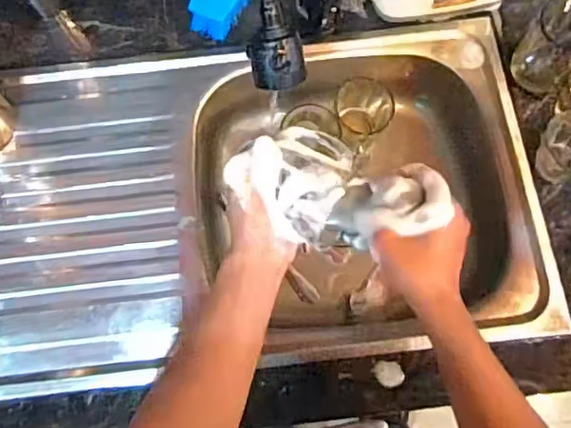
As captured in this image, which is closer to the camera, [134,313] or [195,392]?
[195,392]

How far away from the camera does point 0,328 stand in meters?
0.656

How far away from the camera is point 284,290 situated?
79.0 cm

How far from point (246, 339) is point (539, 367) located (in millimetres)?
328

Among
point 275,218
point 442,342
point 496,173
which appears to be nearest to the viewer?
point 442,342

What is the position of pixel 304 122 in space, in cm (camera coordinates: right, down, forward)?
(2.5, -12.2, 76.9)

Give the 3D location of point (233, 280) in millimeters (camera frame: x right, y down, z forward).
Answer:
(-47, 59, 538)

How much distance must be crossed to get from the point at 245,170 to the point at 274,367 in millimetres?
235

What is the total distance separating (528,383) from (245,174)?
383 millimetres

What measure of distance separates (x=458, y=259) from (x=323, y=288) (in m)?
0.308

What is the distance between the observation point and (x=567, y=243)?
0.698 meters

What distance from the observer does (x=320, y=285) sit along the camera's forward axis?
0.796m

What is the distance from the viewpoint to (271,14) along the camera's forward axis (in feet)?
1.597

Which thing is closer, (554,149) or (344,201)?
(344,201)

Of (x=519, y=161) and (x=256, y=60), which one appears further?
(x=519, y=161)

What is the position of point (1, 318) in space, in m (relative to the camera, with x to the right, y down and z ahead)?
(-0.316, 0.114, 0.658)

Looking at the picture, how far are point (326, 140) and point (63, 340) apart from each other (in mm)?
372

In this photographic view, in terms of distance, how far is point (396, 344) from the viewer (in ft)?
2.144

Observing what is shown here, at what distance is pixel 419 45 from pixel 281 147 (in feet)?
0.978

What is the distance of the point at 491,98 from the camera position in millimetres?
723

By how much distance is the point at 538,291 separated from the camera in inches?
26.51

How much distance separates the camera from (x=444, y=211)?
1.646ft

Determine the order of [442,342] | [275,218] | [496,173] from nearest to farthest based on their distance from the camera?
[442,342] → [275,218] → [496,173]
